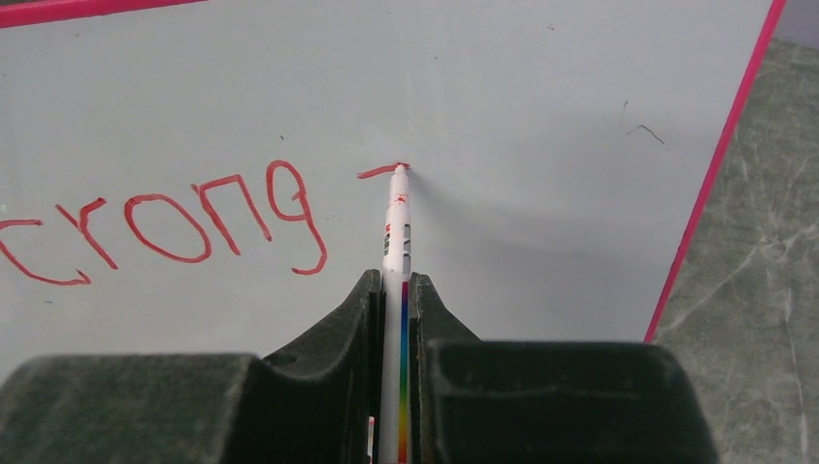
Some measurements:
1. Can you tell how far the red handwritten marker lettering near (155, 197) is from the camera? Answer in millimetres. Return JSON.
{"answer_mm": 184}
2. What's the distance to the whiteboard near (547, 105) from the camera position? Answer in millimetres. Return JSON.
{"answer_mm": 185}
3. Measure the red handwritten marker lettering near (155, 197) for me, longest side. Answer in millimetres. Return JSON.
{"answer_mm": 42}
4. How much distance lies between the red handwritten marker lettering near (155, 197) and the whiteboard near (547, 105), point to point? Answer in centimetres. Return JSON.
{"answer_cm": 17.8}
